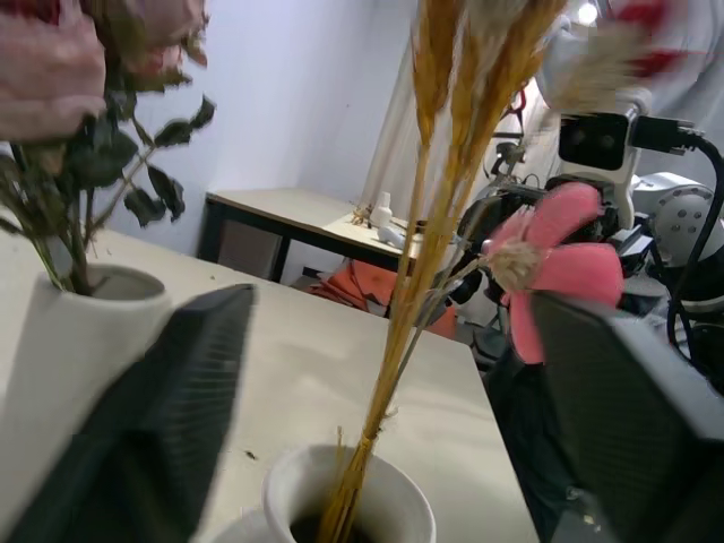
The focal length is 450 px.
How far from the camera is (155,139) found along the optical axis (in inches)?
7.37

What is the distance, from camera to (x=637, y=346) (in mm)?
70

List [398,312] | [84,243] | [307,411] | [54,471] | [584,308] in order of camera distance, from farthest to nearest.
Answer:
[307,411], [84,243], [398,312], [584,308], [54,471]

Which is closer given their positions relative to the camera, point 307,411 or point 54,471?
point 54,471

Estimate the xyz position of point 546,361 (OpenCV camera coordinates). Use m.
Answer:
(0.039, 0.019, 0.094)

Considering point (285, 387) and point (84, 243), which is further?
point (285, 387)

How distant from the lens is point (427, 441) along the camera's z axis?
41.6cm

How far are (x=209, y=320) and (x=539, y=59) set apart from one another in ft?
0.28

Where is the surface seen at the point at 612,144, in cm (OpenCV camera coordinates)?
(13.6, -7.0, 24.0)

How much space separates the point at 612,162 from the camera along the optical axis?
26.0 centimetres

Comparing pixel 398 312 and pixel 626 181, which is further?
pixel 626 181

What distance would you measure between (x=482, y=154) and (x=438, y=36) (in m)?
0.03

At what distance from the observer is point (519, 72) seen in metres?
0.09

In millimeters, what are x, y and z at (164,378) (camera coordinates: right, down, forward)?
(-28, 15, 64)

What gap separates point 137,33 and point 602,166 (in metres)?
0.25

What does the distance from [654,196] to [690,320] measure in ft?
0.35

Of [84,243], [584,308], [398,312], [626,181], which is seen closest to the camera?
[584,308]

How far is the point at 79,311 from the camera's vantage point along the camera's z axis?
19.2cm

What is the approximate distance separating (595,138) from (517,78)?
19.6 centimetres

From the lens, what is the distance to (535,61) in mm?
92

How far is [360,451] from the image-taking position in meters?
0.14

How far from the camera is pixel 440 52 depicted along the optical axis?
0.317ft

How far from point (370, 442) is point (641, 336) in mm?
86
